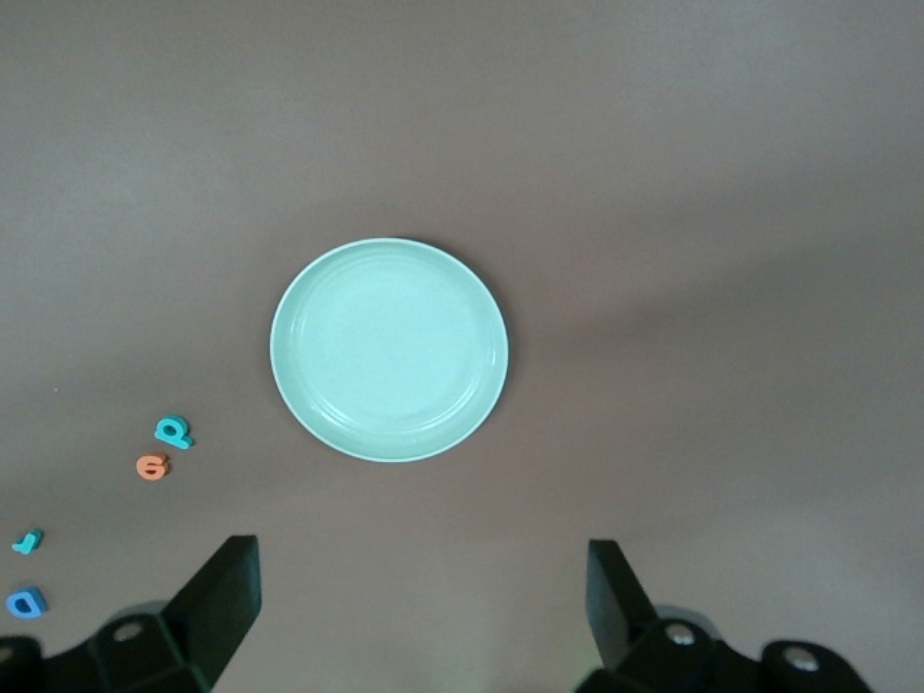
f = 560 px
Estimate the sideways and vertical offset of the blue plate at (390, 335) from the gripper's line of sight.
a) right: 51 millimetres and down: 34 millimetres b) right: 51 millimetres and up: 34 millimetres c) left: 51 millimetres and down: 34 millimetres d) left: 51 millimetres and up: 34 millimetres
Answer: d
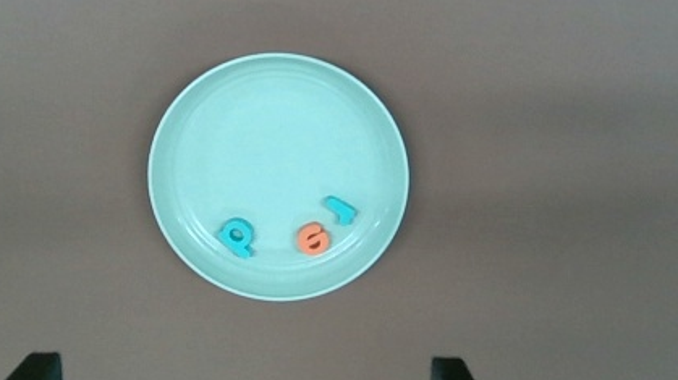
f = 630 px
Estimate the sideways and vertical offset of the blue plate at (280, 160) from the gripper's line of sight. Use millimeters.
Answer: Right: 4 millimetres and up: 8 millimetres
